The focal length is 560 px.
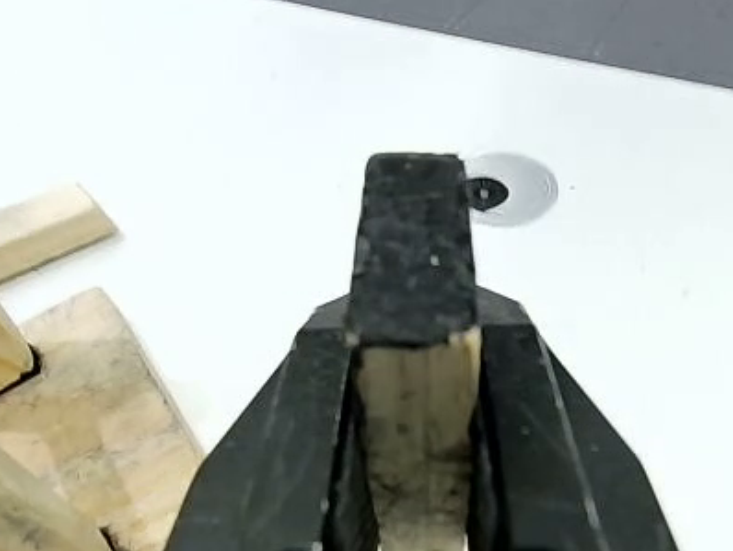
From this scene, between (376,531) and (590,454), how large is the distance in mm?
33

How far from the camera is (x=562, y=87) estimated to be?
339mm

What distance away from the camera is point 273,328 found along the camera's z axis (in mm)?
254

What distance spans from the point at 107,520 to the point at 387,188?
0.519 feet

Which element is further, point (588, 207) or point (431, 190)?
point (588, 207)

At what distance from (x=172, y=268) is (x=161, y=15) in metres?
0.290

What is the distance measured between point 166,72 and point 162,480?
32.0 cm

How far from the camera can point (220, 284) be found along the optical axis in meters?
0.277

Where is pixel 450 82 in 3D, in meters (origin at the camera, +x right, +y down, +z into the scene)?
(0.055, -0.127, 0.360)

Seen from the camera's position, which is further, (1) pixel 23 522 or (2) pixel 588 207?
(2) pixel 588 207

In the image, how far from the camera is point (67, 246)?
0.965 feet

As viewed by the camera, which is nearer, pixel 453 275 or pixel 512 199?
pixel 453 275

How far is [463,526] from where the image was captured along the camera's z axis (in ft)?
0.254

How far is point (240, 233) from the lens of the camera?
0.977 feet

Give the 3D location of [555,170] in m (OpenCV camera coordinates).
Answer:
(0.102, -0.057, 0.293)

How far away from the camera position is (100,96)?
407 mm

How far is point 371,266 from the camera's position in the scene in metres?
0.068
